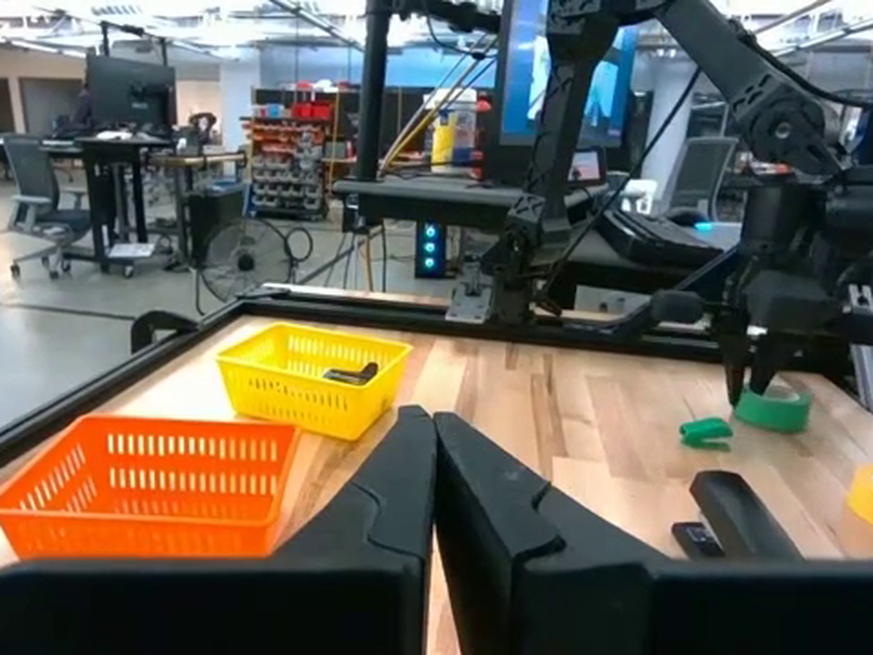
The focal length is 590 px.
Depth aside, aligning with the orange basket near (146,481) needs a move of 17.6 cm to the left and 18.6 cm down.
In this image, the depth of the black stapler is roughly 34.8 cm.
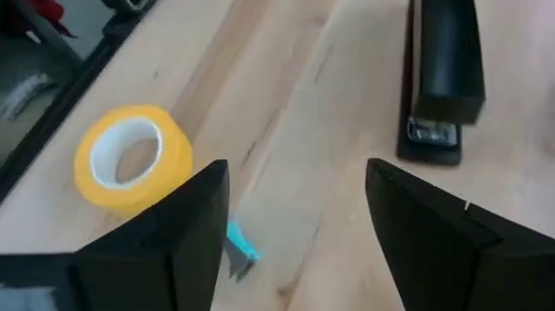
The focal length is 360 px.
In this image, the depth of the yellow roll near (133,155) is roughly 22.5 cm.
